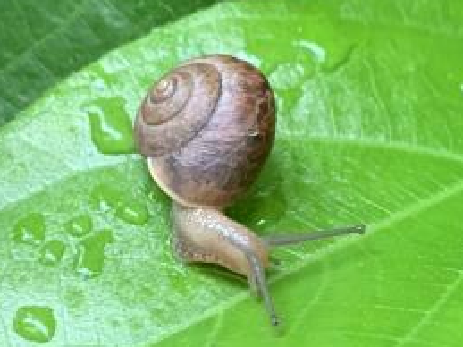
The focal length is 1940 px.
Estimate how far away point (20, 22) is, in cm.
22.0
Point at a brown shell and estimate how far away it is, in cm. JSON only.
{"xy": [208, 129], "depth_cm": 22.2}
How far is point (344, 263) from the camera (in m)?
0.204
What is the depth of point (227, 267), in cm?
20.4
